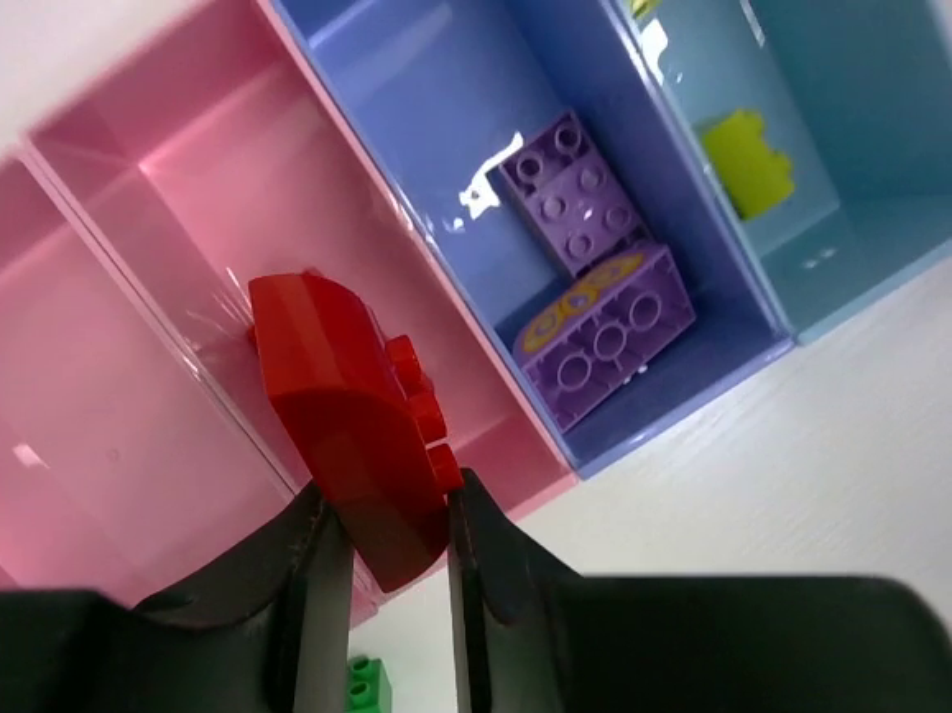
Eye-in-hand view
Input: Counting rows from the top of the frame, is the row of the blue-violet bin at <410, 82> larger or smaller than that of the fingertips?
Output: smaller
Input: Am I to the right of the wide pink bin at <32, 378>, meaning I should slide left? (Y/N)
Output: Y
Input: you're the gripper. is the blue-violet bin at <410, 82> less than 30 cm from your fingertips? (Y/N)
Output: Y
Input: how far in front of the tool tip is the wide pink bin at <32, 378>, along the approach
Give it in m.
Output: 0.085 m
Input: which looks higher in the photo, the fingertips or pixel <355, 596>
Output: the fingertips
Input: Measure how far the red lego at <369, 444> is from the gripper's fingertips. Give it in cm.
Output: 4.5 cm
